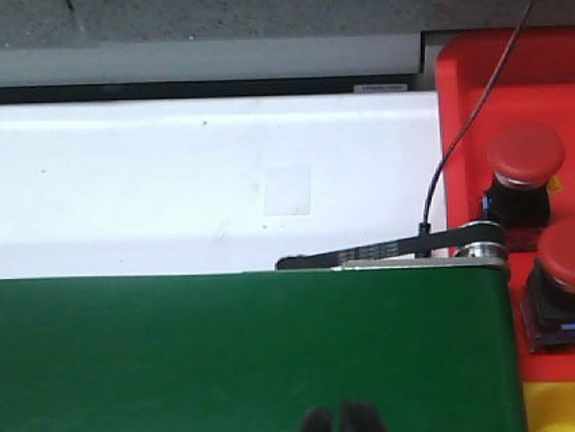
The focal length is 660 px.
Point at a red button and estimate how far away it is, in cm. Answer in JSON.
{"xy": [528, 150], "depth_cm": 33.7}
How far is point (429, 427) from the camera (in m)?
0.274
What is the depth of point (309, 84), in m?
0.487
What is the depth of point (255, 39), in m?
0.451
